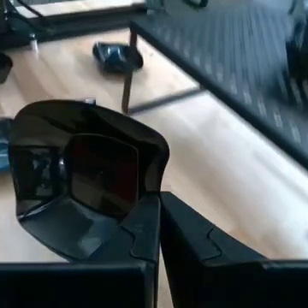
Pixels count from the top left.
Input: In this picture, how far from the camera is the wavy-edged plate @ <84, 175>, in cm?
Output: The z-distance from the camera to the wavy-edged plate @ <84, 175> is 14.1 cm.
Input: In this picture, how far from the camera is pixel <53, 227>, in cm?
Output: The z-distance from the camera to pixel <53, 227> is 14.6 cm.
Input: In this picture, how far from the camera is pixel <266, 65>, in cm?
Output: The z-distance from the camera to pixel <266, 65> is 27.9 cm.
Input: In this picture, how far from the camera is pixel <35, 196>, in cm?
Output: The z-distance from the camera to pixel <35, 196> is 14.5 cm.
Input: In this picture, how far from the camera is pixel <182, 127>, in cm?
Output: The z-distance from the camera to pixel <182, 127> is 41.0 cm.
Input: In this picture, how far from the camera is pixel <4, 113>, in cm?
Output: The z-distance from the camera to pixel <4, 113> is 37.2 cm.
